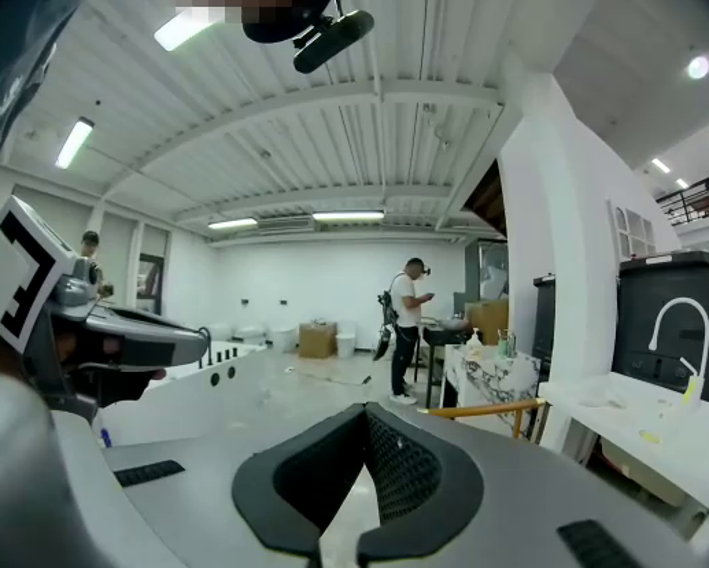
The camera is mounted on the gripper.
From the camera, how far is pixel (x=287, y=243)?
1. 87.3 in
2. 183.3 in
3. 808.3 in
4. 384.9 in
2
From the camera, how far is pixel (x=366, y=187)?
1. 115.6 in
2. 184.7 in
1
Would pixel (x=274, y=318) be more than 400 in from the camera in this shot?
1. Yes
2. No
2
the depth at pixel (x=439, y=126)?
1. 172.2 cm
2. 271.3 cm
1
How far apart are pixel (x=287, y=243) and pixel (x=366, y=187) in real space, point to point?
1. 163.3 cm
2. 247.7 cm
2
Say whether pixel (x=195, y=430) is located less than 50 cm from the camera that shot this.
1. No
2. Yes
1
